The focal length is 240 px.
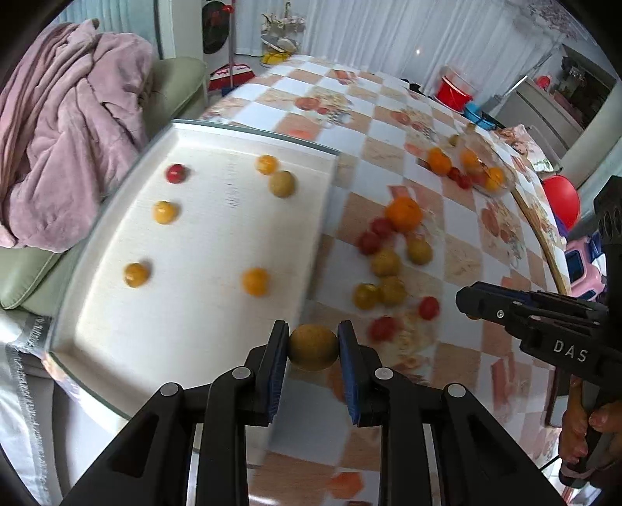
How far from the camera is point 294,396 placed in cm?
16.8

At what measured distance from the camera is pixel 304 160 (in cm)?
25.1

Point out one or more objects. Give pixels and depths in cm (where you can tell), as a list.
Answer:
- red bucket (453,91): 134.7 cm
- yellow-green fruit (313,348): 10.6 cm
- white tray (117,323): 15.5 cm
- pink blanket (66,132)

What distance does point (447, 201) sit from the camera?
28.6 centimetres

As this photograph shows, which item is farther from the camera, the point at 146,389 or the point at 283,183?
the point at 283,183

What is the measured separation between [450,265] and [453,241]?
37 mm

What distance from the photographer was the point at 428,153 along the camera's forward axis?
329mm

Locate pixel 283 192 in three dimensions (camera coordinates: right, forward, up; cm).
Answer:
(-2.9, 22.1, 7.0)

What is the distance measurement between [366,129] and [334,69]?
0.278 meters

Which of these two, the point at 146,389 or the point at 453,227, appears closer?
the point at 146,389

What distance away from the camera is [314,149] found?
0.236 m

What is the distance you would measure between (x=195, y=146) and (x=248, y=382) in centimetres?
28.5

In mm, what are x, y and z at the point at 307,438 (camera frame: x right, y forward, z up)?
(-5, 154, -136)

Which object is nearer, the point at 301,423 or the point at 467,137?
the point at 301,423

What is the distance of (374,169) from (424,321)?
19.6 cm

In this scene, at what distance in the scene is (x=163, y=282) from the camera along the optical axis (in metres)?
0.178

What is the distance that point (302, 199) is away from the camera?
23.8cm

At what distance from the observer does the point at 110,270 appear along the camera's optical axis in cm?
17.1
